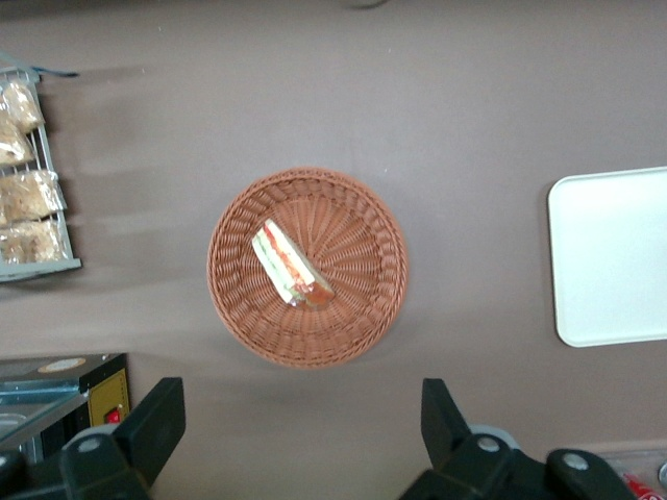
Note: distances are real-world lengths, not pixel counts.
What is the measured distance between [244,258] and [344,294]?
0.17 meters

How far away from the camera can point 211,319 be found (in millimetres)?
652

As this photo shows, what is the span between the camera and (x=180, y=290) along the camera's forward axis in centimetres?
65.1

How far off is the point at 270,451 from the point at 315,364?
7.60 inches

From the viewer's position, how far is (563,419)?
64.6cm

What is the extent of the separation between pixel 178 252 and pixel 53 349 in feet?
0.88

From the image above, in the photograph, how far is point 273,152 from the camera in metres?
0.63

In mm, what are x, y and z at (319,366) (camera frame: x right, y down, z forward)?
(-25, 163, 596)

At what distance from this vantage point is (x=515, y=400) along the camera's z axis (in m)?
0.65

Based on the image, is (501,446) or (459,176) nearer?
(501,446)

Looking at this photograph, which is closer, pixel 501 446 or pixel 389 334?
pixel 501 446

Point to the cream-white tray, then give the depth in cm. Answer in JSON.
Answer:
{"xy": [615, 260], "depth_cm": 62.6}

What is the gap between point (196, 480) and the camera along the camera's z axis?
671mm

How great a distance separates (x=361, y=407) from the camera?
65.5 centimetres

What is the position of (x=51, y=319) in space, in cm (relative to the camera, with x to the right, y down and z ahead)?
(-46.9, 10.5, 66.0)

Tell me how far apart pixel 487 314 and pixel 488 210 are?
0.533 feet

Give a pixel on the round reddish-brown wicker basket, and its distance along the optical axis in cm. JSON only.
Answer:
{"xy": [235, 302], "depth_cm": 61.7}

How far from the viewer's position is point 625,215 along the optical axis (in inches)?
24.46

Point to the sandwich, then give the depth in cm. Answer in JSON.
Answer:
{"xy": [292, 266], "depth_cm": 54.1}
